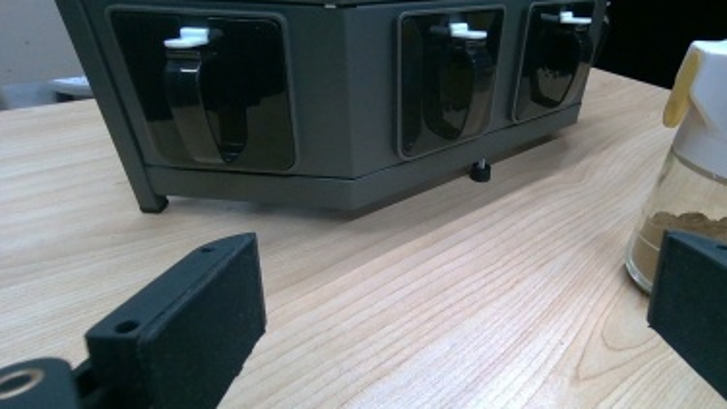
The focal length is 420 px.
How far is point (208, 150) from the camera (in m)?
0.217
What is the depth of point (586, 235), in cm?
29.0
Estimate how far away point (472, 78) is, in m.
0.244
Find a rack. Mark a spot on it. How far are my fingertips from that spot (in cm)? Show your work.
Where the fingertips would meet: at (447, 251), depth ≈ 11.4 cm
Rack: at (340, 97), depth ≈ 22.3 cm
Ahead = object depth - fingertip depth = 22.3 - 11.4 = 10.9 cm
Right of the fingertips ≈ -4.7 cm
Down from the fingertips ≈ -7.4 cm
Distance = √(ahead² + right² + down²) = √(10.9² + (-4.7)² + (-7.4)²) = 14.0 cm
